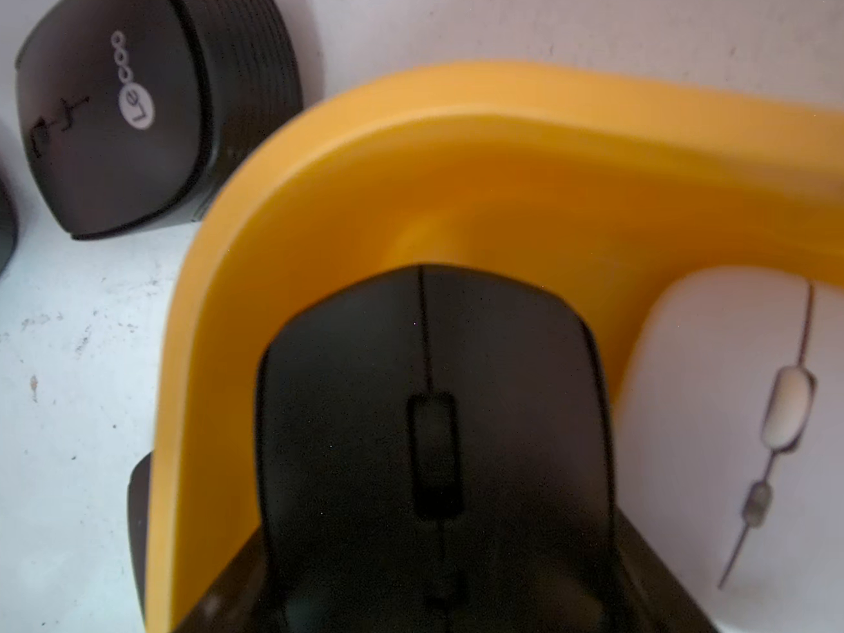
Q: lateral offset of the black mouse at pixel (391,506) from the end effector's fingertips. Looks like 11 mm to the left.
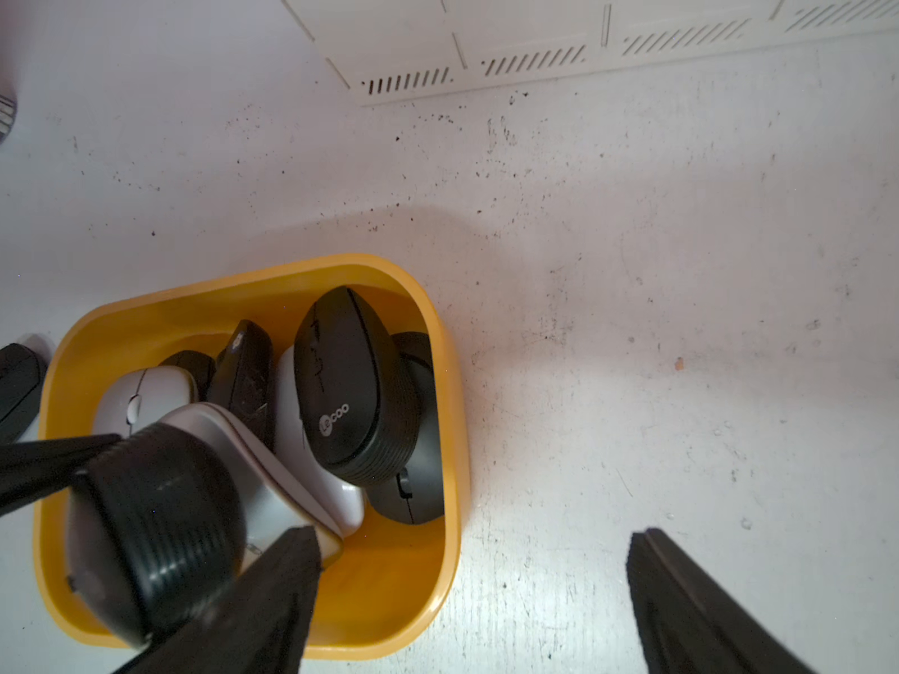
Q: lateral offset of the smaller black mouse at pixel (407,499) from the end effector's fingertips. Looks like 42 mm to the left.
